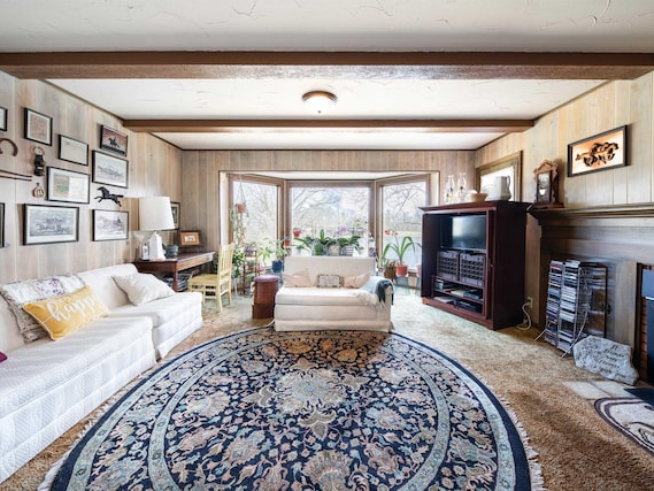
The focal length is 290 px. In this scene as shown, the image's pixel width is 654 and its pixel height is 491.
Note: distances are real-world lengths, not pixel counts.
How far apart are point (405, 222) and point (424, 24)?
379 centimetres

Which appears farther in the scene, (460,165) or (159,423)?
(460,165)

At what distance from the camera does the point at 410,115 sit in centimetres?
338

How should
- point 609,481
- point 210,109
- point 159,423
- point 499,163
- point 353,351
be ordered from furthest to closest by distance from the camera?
1. point 499,163
2. point 210,109
3. point 353,351
4. point 159,423
5. point 609,481

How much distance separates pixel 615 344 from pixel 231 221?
5.10 meters

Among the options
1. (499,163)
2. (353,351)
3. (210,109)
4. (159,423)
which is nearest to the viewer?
(159,423)

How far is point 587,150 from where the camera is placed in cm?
276

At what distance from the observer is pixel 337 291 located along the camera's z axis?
345 cm

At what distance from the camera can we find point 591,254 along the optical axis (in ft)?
8.95

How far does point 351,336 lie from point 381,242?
2.77m

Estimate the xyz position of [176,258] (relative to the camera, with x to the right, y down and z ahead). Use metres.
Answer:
(-2.04, 0.17, 3.91)

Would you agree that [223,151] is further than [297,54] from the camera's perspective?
Yes

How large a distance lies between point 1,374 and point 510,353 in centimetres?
372

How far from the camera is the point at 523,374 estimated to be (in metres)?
2.34

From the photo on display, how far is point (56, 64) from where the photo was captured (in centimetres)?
215

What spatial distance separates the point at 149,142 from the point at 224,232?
1.73 metres

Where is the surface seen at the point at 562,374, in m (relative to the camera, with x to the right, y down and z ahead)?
(1.94, 1.06, 2.35)

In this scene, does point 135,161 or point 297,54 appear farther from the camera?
point 135,161

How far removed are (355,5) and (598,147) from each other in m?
2.59

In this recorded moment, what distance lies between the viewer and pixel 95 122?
3151 mm

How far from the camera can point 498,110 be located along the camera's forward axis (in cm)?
322

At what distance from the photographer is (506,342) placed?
300cm

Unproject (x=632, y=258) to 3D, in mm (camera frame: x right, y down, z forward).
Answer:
(2551, 106, 2369)
